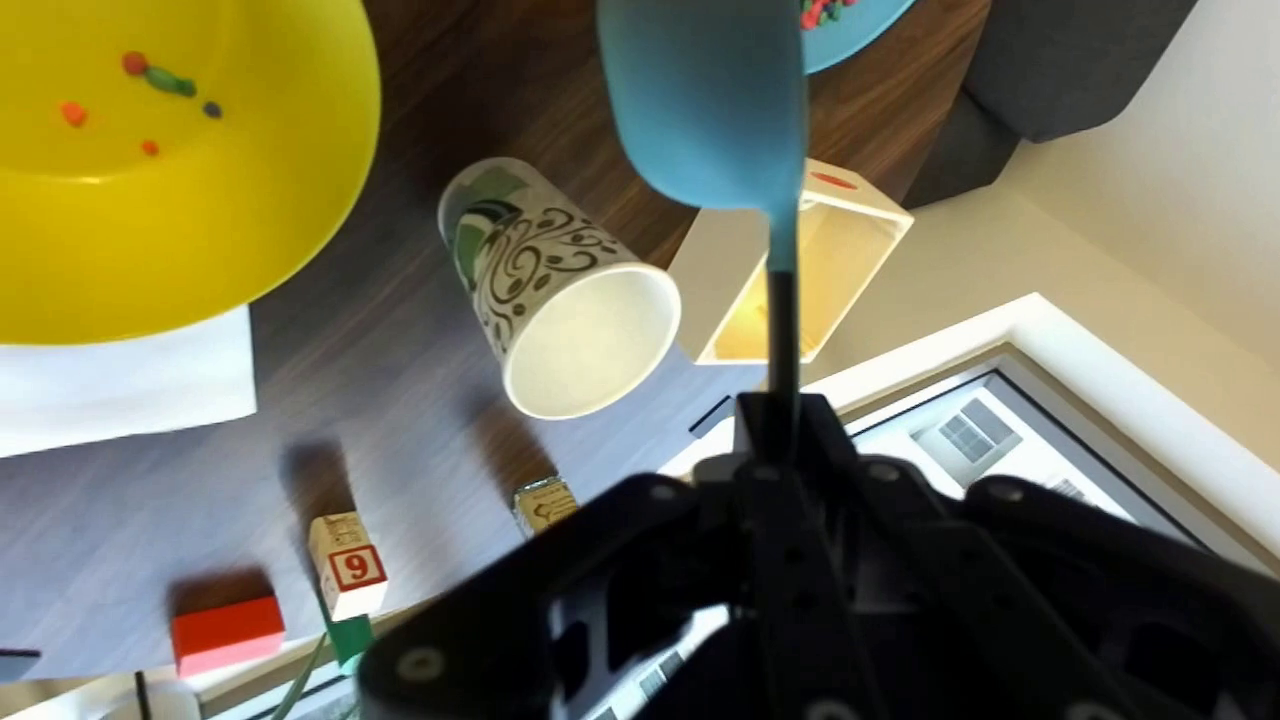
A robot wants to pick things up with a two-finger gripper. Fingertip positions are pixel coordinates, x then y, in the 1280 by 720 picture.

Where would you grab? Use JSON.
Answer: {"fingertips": [[300, 582], [385, 557]]}

